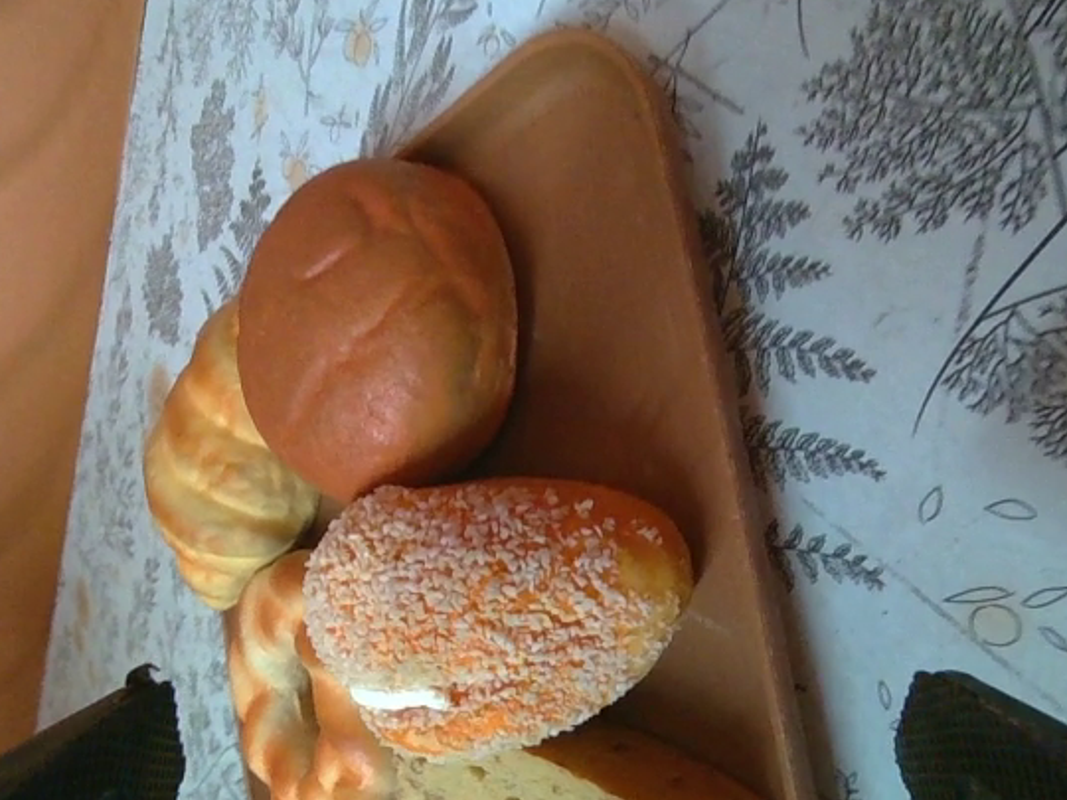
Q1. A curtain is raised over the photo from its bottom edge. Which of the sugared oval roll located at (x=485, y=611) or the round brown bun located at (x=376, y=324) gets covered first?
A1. The sugared oval roll

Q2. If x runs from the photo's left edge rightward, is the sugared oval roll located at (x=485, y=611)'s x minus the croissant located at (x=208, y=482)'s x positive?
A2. Yes

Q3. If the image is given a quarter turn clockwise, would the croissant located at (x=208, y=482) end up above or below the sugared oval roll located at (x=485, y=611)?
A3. Above

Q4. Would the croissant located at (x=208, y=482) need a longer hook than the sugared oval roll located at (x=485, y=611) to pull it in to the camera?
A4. Yes

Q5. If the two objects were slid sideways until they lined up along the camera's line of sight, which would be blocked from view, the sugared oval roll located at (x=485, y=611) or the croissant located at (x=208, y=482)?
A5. The croissant

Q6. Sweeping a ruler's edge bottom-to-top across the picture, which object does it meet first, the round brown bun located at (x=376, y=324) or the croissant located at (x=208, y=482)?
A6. The croissant

